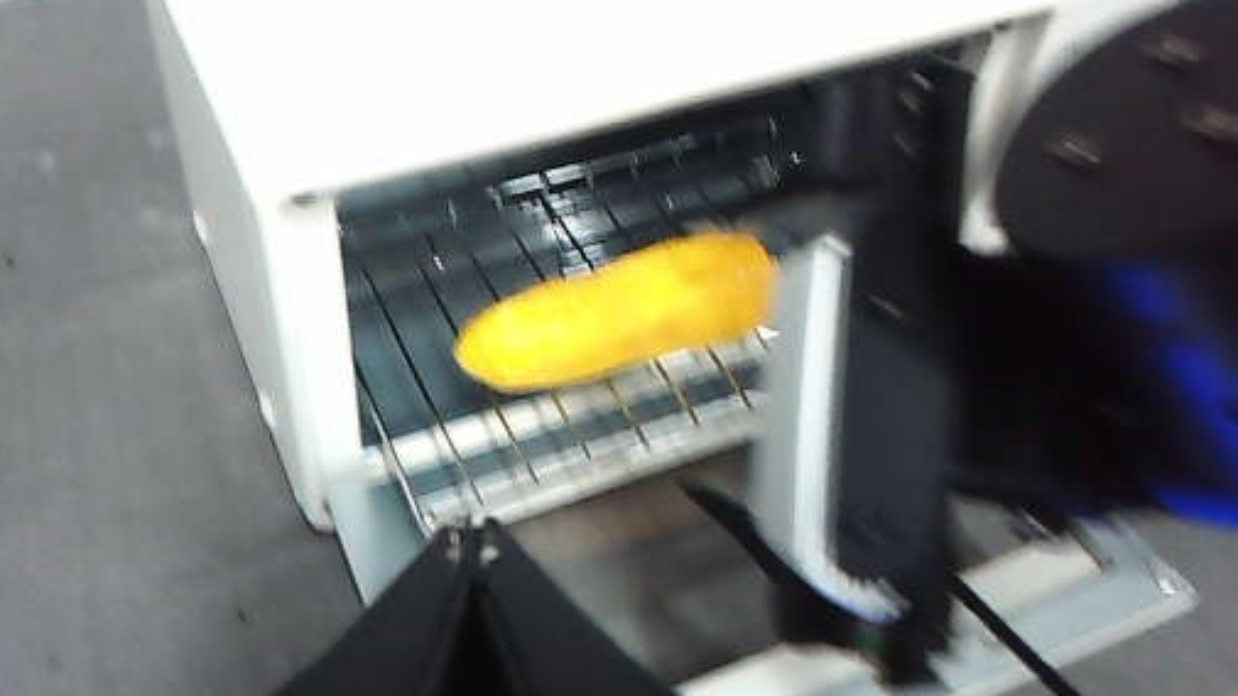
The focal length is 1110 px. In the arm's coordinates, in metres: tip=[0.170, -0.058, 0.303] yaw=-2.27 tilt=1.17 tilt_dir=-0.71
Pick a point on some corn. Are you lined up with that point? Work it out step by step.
Corn: at (616, 310)
Spot straight below the gripper: below the image
Gap right in the image ≈ 0.056 m
Gap up in the image ≈ 0.242 m
Image right, in the arm's axes = (cos(yaw), sin(yaw)) = (cos(-2.27), sin(-2.27)) = (-0.644, -0.765)
Image up, in the arm's axes = (-sin(yaw), cos(yaw)) = (0.765, -0.644)
Move = gap right × image right + gap up × image up = 0.056 × (-0.644, -0.765) + 0.242 × (0.765, -0.644) = (0.149, -0.199) m
Goal = tip + move = (0.170, -0.058) + (0.149, -0.199) = (0.319, -0.257) m
Distance to move = √(0.149² + (-0.199)²) = 0.249 m
Lined up (within 0.02 m)? 0.249 ≥ 0.02, so no
